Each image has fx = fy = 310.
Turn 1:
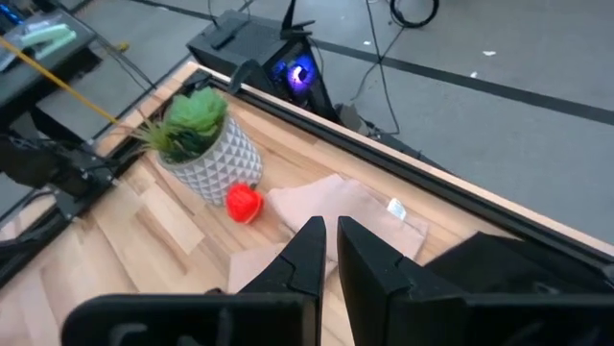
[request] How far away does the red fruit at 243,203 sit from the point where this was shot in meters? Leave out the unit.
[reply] 0.482
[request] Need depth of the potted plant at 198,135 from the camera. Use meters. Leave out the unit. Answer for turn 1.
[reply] 0.447
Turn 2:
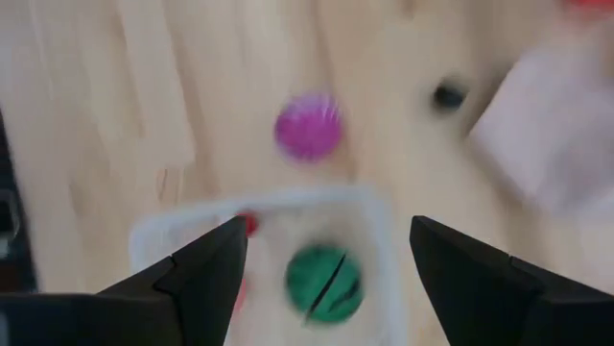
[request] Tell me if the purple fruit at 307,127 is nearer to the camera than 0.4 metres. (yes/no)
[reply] yes
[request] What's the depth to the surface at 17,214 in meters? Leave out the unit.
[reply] 0.302
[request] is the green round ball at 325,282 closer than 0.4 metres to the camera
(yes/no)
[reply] yes
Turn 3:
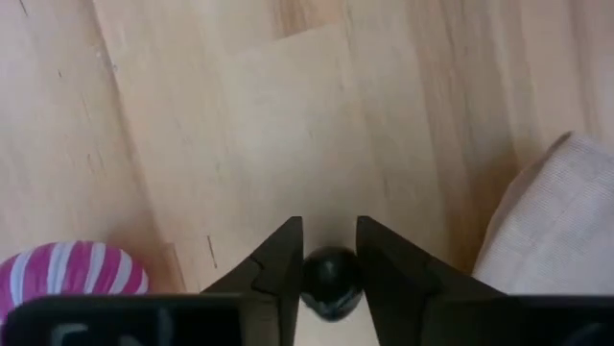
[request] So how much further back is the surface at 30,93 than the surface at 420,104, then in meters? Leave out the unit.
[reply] 0.022
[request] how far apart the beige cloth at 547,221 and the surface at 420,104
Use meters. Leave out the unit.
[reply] 0.052
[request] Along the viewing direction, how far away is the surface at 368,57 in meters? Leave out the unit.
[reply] 0.110
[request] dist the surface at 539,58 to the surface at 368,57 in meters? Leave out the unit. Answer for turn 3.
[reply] 0.056
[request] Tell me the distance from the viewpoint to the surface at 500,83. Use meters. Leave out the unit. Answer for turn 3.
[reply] 0.105
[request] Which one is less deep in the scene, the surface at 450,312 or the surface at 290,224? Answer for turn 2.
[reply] surface at 450,312
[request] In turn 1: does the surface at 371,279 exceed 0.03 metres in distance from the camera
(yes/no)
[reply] yes
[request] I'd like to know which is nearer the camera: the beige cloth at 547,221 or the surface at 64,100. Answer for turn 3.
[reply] beige cloth at 547,221
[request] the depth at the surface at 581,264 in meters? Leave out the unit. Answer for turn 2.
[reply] 0.261
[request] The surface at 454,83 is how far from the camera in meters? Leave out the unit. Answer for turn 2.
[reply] 0.260
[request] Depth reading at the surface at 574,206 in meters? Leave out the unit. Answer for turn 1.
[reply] 1.122
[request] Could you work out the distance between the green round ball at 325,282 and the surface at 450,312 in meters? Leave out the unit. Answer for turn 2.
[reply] 0.139
